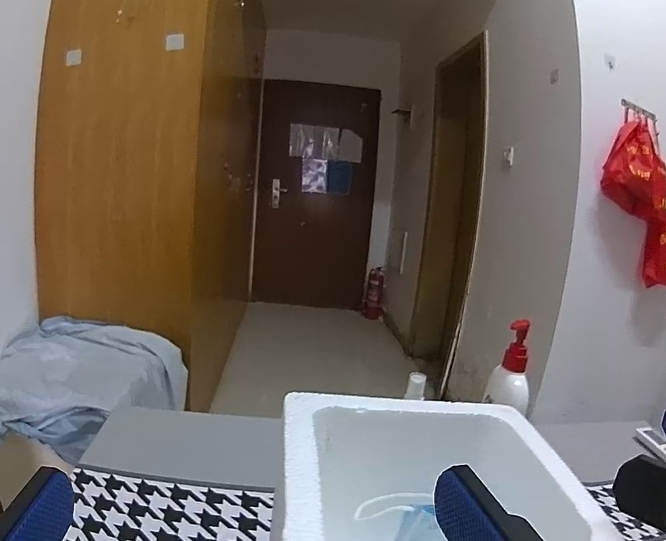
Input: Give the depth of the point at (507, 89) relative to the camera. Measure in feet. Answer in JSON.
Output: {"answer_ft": 6.0}
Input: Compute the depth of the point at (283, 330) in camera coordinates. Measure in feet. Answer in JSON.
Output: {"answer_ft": 10.8}
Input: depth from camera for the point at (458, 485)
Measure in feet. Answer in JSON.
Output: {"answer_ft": 0.3}
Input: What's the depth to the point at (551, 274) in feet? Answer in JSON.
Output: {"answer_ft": 4.9}
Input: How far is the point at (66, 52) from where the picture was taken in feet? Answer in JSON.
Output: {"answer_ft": 3.8}
